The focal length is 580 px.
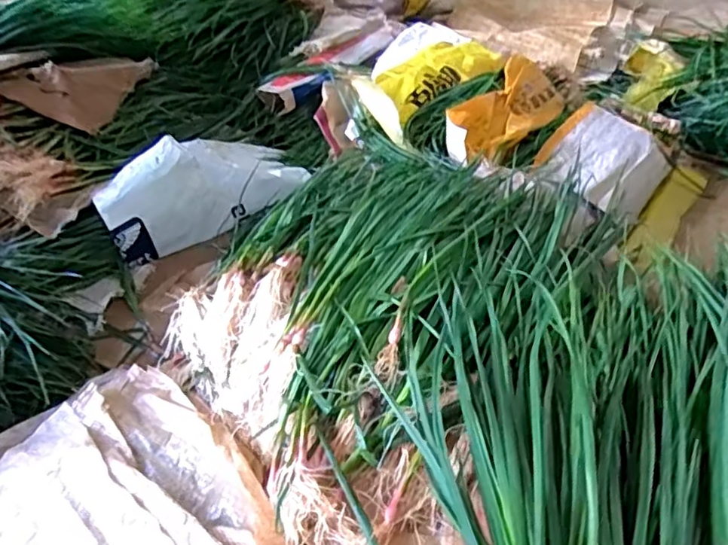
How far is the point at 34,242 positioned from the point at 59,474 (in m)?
0.527

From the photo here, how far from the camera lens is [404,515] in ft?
1.883

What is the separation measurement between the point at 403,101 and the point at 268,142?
0.414 metres

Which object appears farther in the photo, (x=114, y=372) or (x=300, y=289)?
(x=114, y=372)

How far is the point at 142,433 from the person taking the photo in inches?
32.90

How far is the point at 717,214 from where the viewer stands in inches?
48.96

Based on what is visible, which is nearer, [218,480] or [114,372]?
[218,480]

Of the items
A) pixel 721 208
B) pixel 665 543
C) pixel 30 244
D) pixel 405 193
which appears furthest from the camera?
pixel 721 208

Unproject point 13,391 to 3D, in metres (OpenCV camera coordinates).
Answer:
(-0.552, 0.187, 0.908)

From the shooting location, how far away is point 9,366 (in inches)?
36.23

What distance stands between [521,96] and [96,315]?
1042 millimetres

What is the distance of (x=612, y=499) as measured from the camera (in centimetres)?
47.3

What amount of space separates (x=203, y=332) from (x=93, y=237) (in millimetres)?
458

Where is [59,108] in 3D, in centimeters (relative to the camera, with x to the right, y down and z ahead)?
(-67.9, -36.6, 128.4)

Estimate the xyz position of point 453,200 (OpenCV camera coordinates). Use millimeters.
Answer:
(137, -110, 883)

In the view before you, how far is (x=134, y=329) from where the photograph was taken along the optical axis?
1.122 metres

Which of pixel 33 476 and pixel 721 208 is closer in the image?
pixel 33 476

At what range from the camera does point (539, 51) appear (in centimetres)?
182.8

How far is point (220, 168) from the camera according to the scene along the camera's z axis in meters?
1.284

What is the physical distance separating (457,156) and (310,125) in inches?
19.83

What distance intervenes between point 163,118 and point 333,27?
73.3 cm

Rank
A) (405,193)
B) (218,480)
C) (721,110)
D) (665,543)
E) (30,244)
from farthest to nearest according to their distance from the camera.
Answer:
(721,110), (30,244), (405,193), (218,480), (665,543)

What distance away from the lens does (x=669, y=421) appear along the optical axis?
517 millimetres
